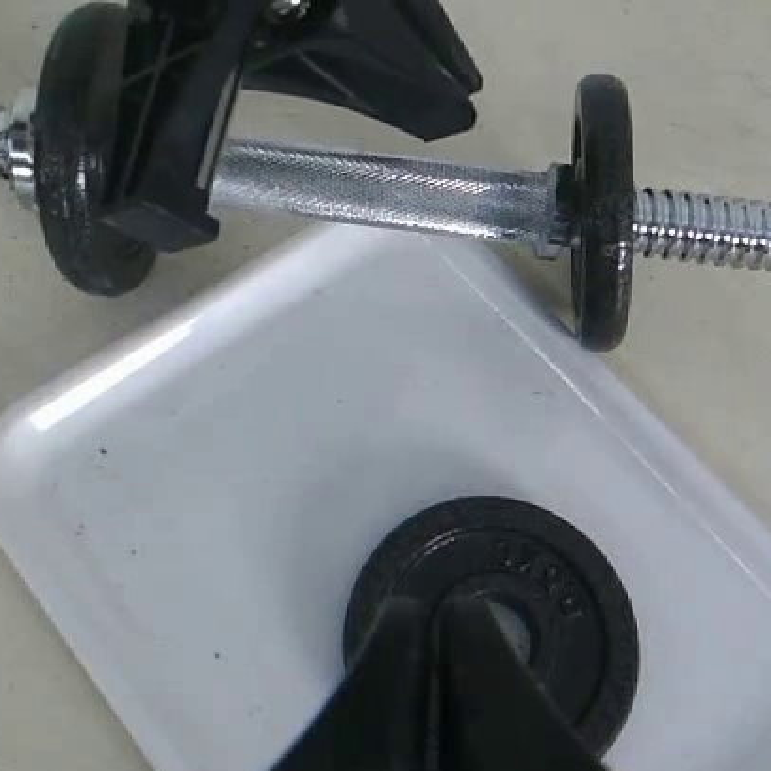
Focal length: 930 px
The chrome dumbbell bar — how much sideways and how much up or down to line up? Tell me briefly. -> Slide 0.8 in left and 1.4 in up.
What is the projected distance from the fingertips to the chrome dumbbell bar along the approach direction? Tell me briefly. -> About 8.0 in.
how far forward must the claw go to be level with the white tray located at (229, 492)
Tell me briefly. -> About 7.0 in along the axis.
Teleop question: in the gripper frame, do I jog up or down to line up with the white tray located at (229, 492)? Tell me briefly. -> Move down.
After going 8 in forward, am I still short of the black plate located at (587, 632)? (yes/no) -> No
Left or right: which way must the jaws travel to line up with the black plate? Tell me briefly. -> Right, I think.
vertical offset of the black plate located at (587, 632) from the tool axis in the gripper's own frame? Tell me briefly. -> Go 3.7 in down.
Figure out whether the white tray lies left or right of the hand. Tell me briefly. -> The white tray? left.
